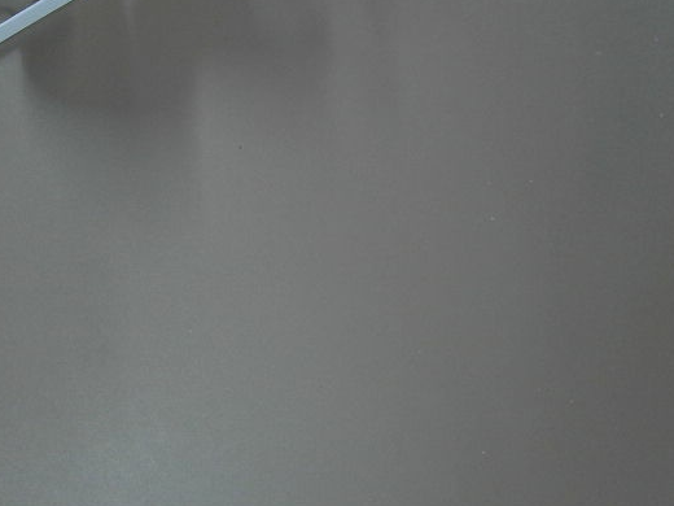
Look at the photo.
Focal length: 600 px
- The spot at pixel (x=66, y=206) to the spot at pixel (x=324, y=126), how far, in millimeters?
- Approximately 171mm
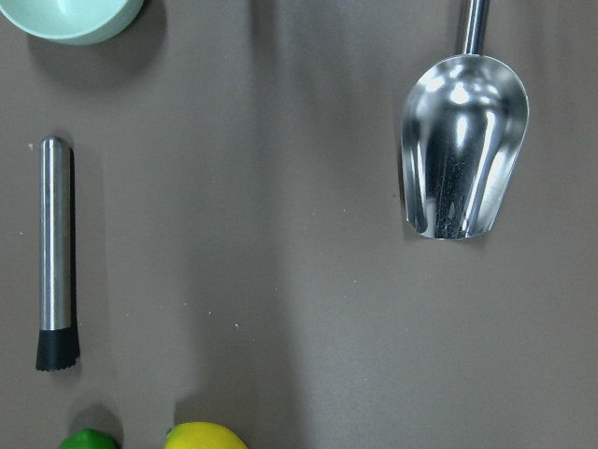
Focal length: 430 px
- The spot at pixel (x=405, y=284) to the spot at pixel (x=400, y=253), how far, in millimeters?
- Approximately 27mm
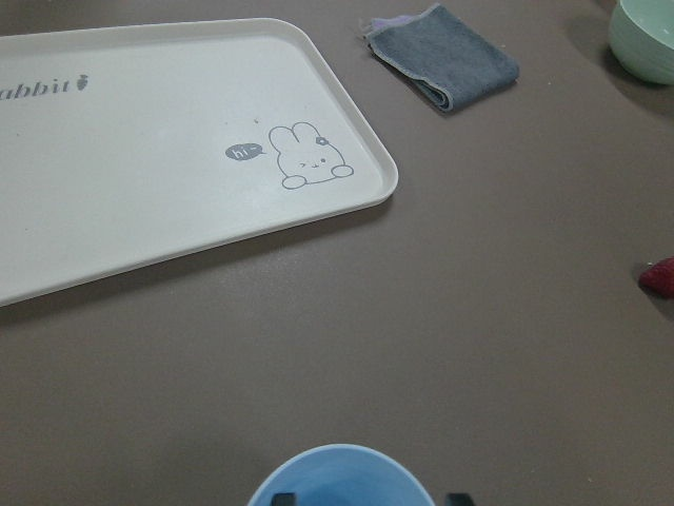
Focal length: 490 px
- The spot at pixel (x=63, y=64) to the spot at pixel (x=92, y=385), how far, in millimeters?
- Approximately 257mm
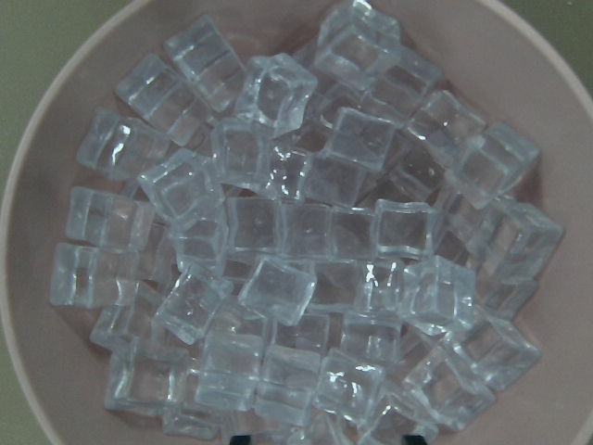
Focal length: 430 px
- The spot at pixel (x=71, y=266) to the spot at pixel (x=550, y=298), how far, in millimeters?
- Approximately 183mm
